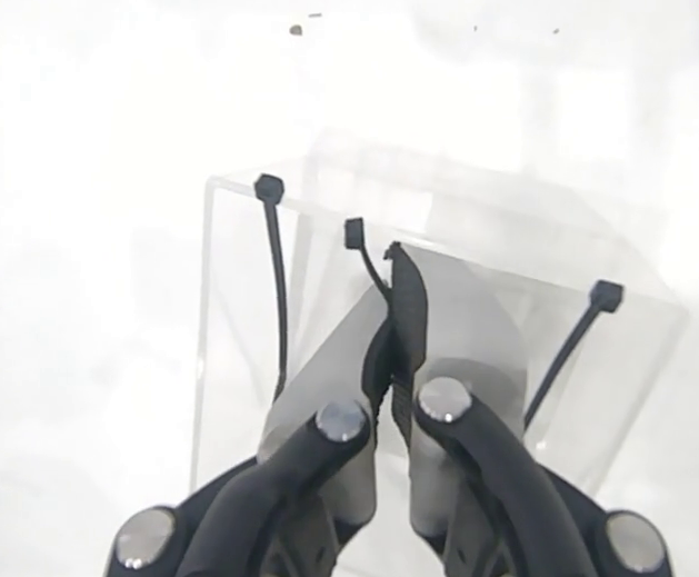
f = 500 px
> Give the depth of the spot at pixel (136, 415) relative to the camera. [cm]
20.4
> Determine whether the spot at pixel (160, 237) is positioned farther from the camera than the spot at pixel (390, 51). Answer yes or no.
yes
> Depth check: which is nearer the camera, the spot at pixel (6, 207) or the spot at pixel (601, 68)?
spot at pixel (601, 68)
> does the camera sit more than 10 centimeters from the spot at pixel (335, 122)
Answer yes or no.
yes
